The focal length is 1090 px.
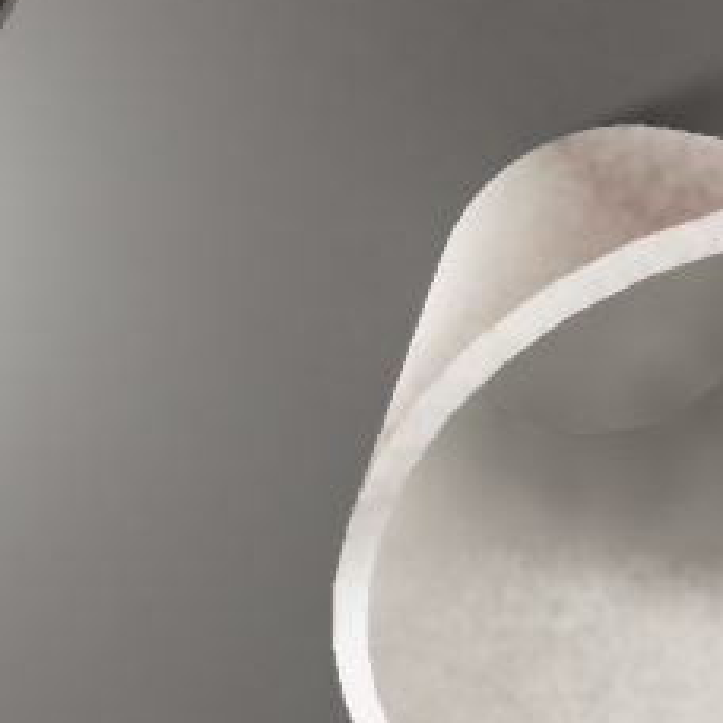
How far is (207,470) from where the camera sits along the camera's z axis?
21.3 cm

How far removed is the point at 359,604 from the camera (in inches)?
4.04

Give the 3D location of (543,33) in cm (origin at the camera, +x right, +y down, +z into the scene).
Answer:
(2.7, -4.9, 18.6)

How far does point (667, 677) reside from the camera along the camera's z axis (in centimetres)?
14.8

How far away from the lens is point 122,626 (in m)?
0.227

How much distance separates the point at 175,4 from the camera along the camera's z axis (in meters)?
0.185

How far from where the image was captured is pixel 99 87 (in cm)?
18.9

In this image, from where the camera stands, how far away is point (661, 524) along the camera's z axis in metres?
0.178

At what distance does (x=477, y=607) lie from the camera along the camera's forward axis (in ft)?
0.479
